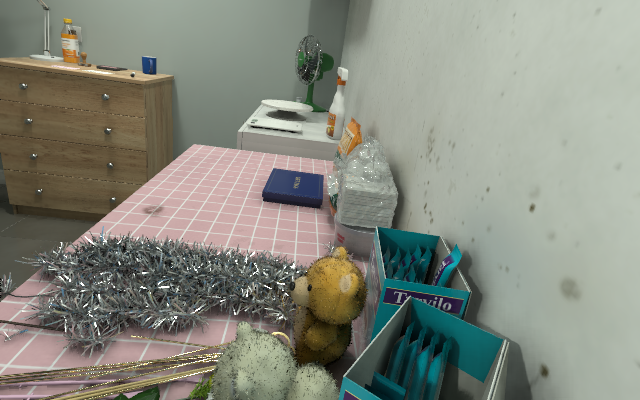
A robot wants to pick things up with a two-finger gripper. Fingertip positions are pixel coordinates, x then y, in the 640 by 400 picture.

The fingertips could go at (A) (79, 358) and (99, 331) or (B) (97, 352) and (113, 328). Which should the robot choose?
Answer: A

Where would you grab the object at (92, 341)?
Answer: [[79, 360], [99, 330]]

